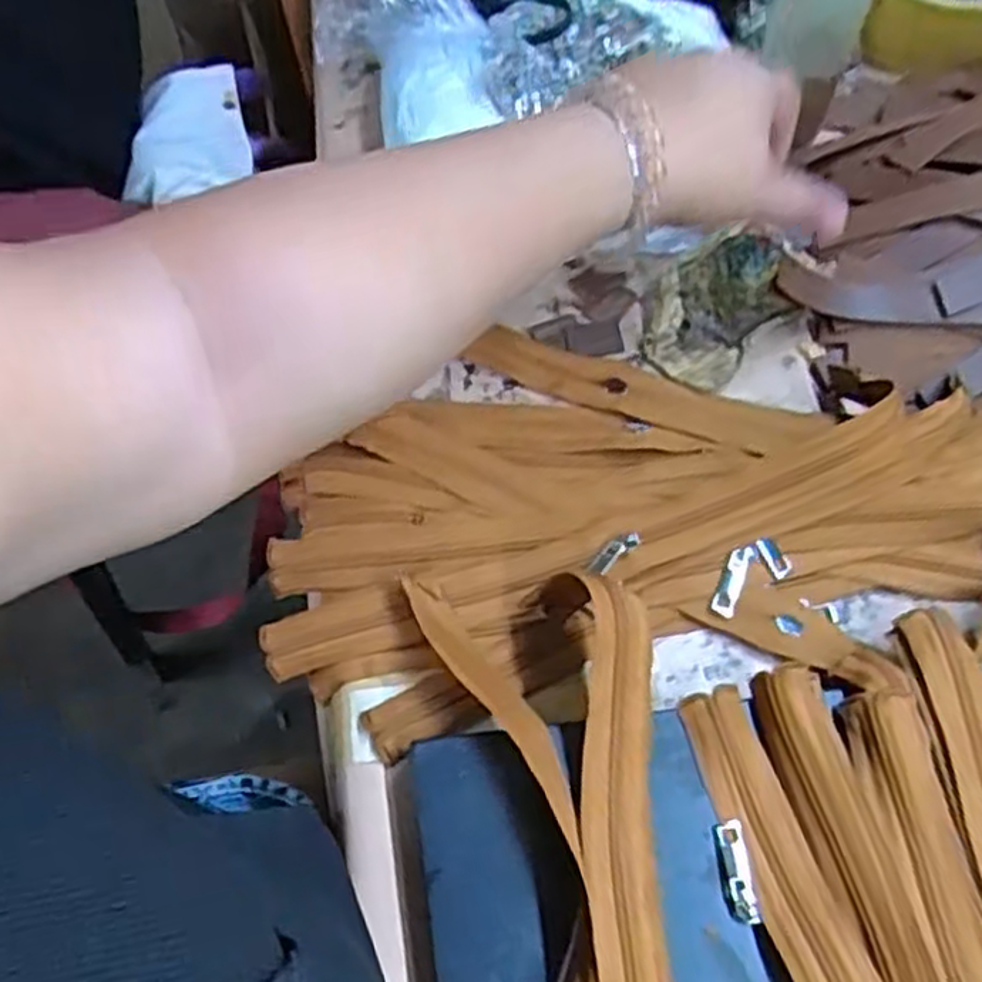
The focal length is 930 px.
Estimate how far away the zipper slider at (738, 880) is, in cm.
38.7
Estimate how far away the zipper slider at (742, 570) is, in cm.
45.4
